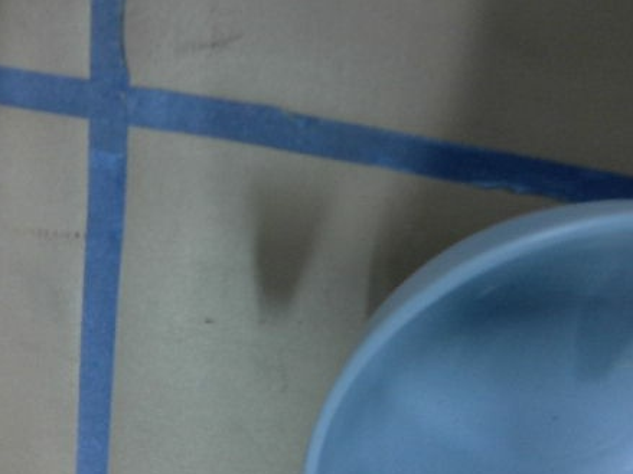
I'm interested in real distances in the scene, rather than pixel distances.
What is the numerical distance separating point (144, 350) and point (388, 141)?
93 millimetres

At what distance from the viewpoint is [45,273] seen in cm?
18.9

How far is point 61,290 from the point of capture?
191 mm

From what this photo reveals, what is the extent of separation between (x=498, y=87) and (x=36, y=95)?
115 mm

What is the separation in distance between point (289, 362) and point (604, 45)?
0.384 feet

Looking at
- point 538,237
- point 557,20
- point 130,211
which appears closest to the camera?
point 538,237

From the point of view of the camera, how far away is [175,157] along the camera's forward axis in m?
0.176

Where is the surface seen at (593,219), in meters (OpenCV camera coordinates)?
(0.055, -0.003, 0.133)

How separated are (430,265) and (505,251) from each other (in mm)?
32

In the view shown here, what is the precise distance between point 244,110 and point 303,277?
48 millimetres

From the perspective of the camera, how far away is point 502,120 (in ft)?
0.551

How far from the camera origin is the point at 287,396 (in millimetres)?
199

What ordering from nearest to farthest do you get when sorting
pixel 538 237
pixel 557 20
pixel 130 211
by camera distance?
pixel 538 237, pixel 557 20, pixel 130 211

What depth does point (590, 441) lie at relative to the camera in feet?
0.613

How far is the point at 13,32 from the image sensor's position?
16.7cm

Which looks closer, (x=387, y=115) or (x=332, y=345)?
(x=387, y=115)

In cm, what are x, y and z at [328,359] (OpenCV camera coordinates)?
(0.3, 3.6, 19.4)

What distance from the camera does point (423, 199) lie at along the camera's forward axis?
17.6 centimetres

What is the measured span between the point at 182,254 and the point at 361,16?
0.078 metres

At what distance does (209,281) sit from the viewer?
18.7 cm

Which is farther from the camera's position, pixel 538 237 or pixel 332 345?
pixel 332 345

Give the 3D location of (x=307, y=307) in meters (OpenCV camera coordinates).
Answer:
(-0.002, 0.020, 0.188)

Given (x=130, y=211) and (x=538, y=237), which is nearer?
(x=538, y=237)
